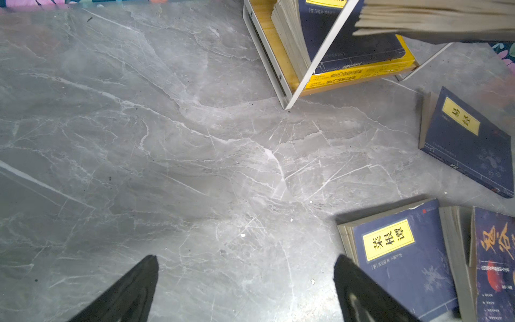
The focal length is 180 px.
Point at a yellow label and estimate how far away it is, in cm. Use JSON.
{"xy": [392, 237], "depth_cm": 25.2}
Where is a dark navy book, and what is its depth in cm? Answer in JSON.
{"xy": [353, 50], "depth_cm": 26.3}
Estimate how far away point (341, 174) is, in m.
0.285
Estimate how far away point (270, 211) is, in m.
0.247
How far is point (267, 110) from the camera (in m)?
0.295
